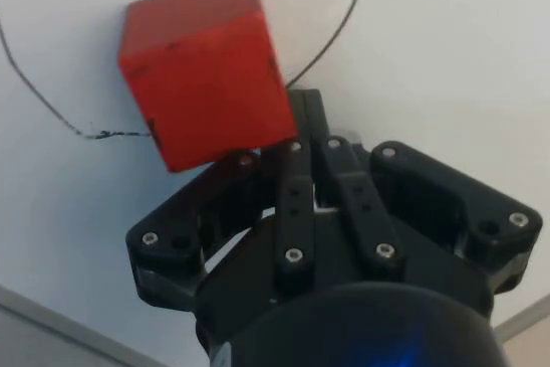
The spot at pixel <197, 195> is 10 cm above the tabletop.
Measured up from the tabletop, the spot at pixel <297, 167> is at 10 cm.
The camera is 24 cm above the tabletop.
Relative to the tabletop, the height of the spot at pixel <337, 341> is 17 cm.
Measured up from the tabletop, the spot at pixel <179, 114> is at 7 cm.
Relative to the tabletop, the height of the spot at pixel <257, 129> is 7 cm.
